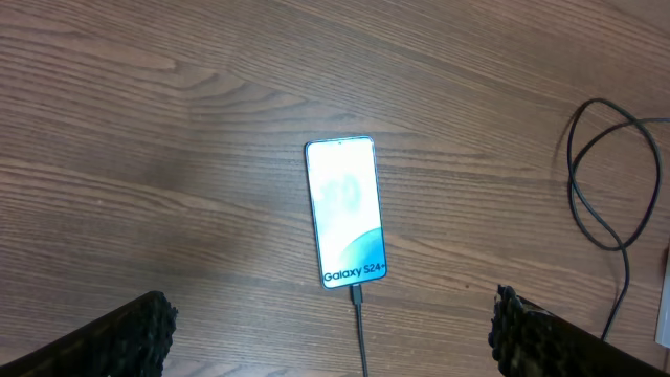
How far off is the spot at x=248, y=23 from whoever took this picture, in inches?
13.4in
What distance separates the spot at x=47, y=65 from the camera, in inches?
11.6in
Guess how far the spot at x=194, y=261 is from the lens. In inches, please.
13.1in
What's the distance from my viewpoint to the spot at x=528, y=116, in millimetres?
438mm
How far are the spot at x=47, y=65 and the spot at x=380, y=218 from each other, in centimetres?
34.2cm
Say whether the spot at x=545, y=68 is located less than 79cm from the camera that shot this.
yes
